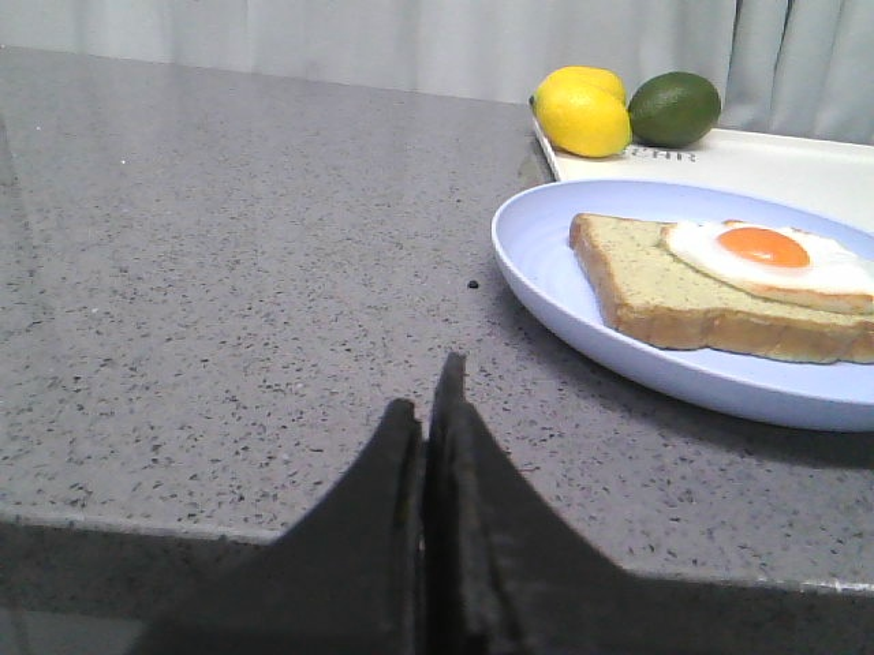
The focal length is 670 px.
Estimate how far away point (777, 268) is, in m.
0.30
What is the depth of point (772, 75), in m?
0.72
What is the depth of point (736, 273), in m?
0.30
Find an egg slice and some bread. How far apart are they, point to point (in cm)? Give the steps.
Egg slice: pixel (787, 265), depth ~ 30.1 cm
Bread: pixel (663, 303), depth ~ 27.9 cm
Offset across the image ~ 6.4 cm
Depth offset = 30.1 - 27.9 = 2.2 cm
Total distance = sqrt(offset across the image**2 + depth offset**2) = sqrt(6.4**2 + 2.2**2) = 6.8 cm
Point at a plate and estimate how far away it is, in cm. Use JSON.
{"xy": [814, 396], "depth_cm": 21.6}
